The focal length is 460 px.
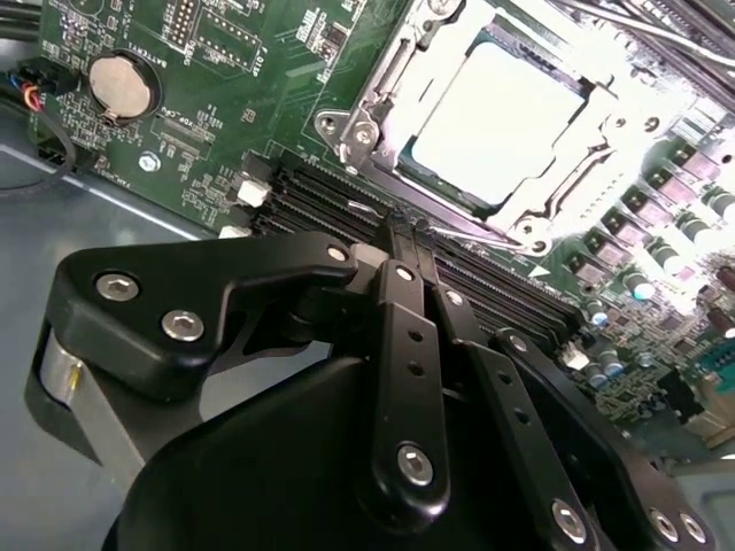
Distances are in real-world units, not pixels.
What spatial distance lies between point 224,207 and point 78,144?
5.7 centimetres

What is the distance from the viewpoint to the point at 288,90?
15.3 centimetres

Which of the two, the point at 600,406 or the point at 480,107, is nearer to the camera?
the point at 480,107

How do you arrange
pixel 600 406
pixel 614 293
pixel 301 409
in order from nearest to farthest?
1. pixel 301 409
2. pixel 614 293
3. pixel 600 406

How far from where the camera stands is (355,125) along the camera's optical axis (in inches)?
6.03

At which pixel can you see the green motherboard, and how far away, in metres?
[219,69], 0.151 metres

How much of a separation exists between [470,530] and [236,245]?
6.9cm

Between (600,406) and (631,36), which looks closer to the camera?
(631,36)

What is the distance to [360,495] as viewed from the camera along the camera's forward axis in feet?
0.202

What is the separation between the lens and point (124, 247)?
81mm

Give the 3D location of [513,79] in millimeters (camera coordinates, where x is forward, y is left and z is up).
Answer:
(140, -46, 60)

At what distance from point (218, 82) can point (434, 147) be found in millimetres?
76

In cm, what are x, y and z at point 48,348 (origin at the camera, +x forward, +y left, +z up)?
(7.3, 5.1, -1.2)

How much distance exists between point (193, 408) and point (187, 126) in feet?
0.399

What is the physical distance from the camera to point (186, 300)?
0.077 m

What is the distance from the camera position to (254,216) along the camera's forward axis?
164 millimetres

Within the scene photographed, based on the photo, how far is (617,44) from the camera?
138mm

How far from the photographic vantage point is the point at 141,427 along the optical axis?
6.6 centimetres
